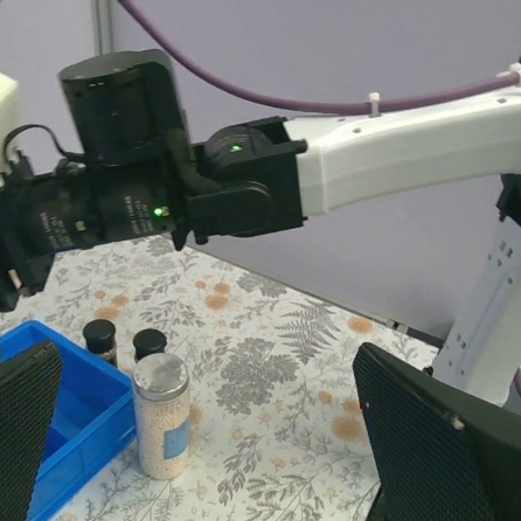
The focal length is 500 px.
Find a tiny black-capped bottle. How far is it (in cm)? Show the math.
Position in the image: (98, 330)
Endpoints: (98, 319), (100, 357)
Span in the image = sqrt((100 - 98)**2 + (357 - 319)**2) = 38 px
Physical span ~ 4.8 cm
Distance = focal length * physical span / span in the image = 500 * 4.8 / 38 = 63.2 cm
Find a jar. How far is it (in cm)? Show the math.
Position in the image: (160, 379)
Endpoints: (136, 417), (189, 415)
Span in the image = sqrt((189 - 136)**2 + (417 - 415)**2) = 53 px
Physical span ~ 5.5 cm
Distance = focal length * physical span / span in the image = 500 * 5.5 / 53 = 51.9 cm
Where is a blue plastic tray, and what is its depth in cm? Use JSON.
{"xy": [91, 432], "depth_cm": 53.5}
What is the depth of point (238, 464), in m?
0.603
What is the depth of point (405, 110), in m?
0.335
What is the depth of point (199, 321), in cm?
80.8
